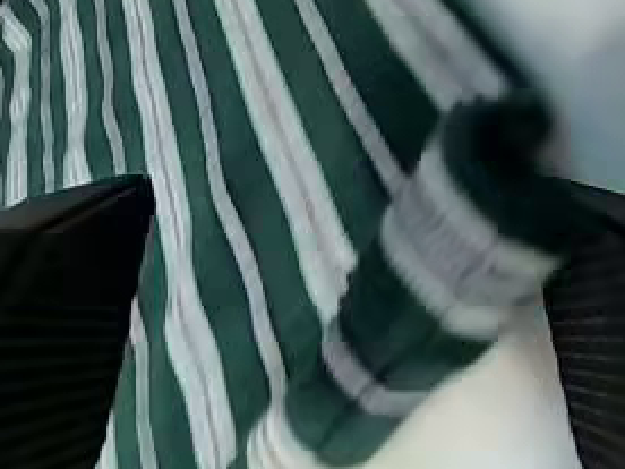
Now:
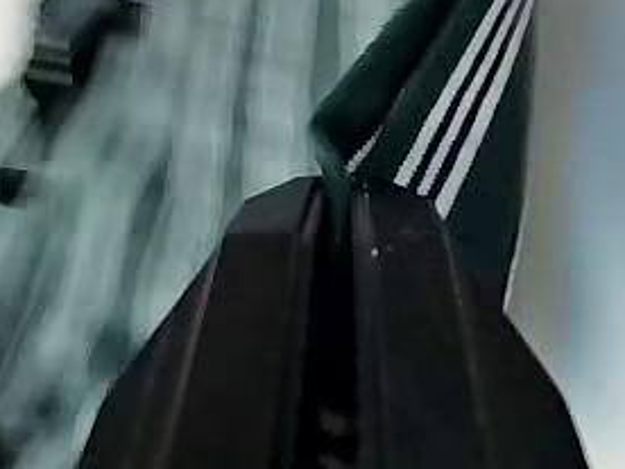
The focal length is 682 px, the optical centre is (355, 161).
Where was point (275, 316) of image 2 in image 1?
on the gripper
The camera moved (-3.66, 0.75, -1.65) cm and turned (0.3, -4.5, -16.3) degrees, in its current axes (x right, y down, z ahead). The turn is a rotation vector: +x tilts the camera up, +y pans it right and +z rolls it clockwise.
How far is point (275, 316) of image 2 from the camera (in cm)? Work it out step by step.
In image 1: it moves with the camera, so can't triangulate
Estimated depth ≈ 6.3 cm
